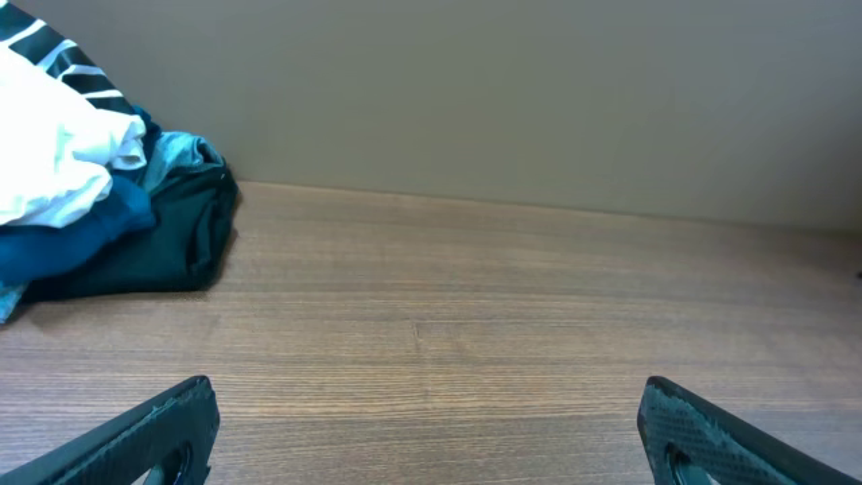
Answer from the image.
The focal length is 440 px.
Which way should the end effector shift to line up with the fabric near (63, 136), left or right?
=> Left
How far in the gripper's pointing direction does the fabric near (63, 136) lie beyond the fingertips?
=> About 27.4 centimeters
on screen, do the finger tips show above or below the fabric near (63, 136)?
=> Below
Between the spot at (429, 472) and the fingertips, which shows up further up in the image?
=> The fingertips
